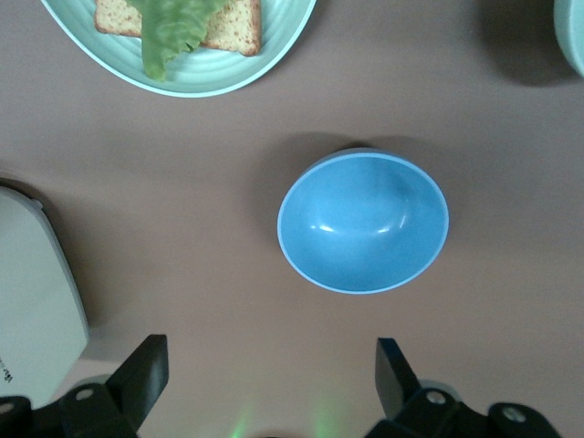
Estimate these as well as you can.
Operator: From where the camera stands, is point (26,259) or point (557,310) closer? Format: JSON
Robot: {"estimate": "point (26,259)"}
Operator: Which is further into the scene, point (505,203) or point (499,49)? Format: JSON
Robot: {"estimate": "point (505,203)"}
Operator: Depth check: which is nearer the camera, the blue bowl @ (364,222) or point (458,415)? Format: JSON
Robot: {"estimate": "point (458,415)"}
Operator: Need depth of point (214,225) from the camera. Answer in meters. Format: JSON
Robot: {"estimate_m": 0.361}
